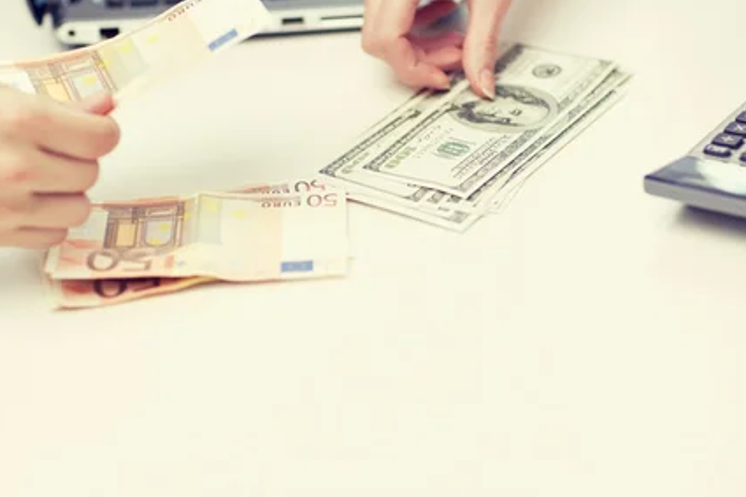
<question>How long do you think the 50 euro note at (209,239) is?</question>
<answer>Around 14 centimeters.</answer>
